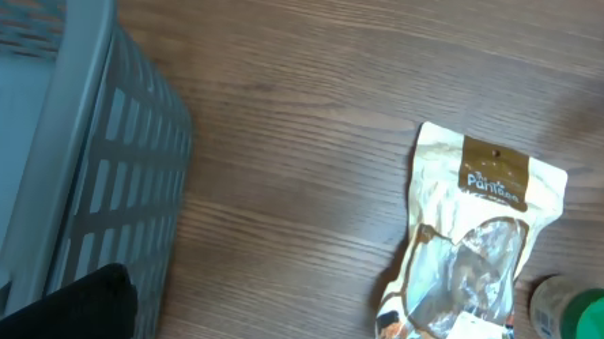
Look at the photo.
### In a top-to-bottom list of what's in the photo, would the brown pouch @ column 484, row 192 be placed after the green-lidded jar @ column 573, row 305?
No

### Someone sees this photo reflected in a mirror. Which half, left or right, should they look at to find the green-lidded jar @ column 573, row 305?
Left

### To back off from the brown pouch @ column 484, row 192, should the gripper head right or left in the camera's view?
Left

